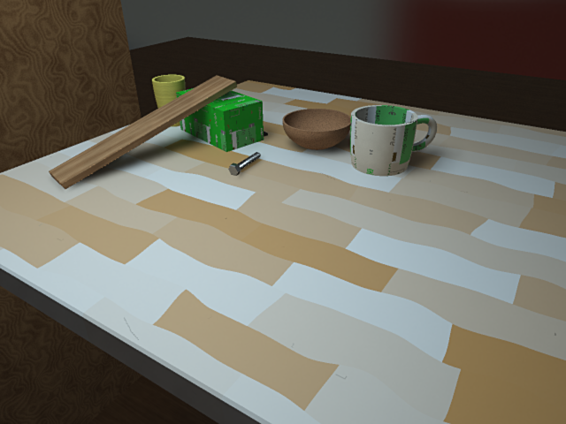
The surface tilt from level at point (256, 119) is 90 deg.
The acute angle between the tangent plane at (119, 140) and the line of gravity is 74 deg.
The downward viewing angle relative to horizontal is 30 deg.
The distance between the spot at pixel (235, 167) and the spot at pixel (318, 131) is 11.2 cm.
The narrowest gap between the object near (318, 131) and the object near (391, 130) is 1.5 cm.
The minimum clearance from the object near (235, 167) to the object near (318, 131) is 4.6 cm.
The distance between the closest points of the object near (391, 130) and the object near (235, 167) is 10.9 cm.
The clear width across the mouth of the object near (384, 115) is 6.6 cm.
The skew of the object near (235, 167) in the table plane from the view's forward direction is 31 deg.
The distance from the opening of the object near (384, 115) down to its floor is 5.8 cm.
